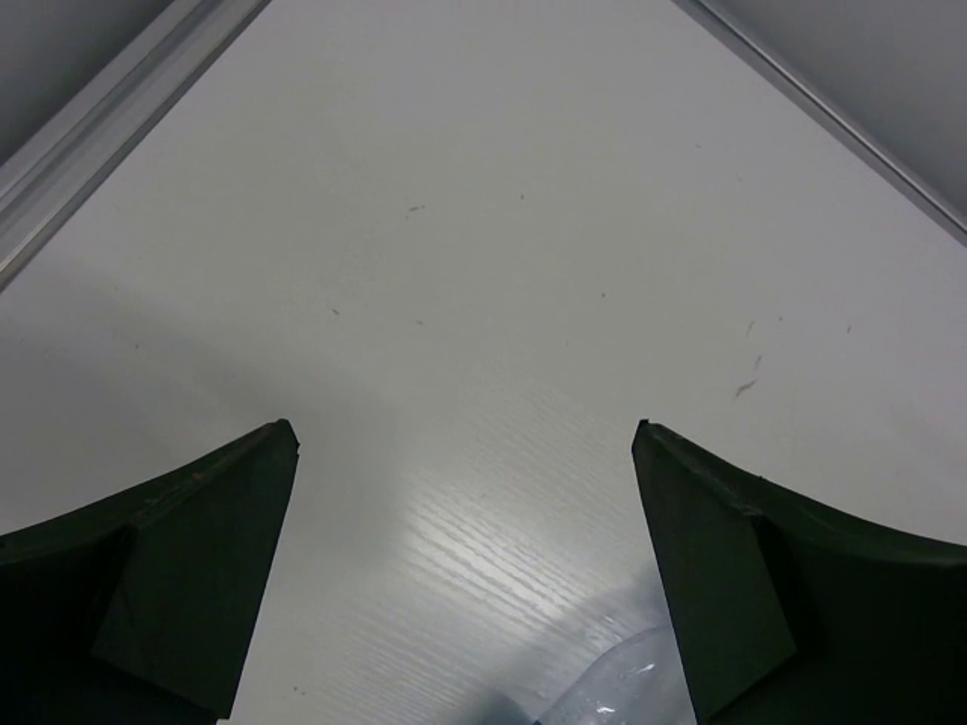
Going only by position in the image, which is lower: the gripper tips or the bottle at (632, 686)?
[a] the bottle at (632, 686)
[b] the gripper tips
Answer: a
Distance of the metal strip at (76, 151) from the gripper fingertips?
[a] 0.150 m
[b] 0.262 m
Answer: b
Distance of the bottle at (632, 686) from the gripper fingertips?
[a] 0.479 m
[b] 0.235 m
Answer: b
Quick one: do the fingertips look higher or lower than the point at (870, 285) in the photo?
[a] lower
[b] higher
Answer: a
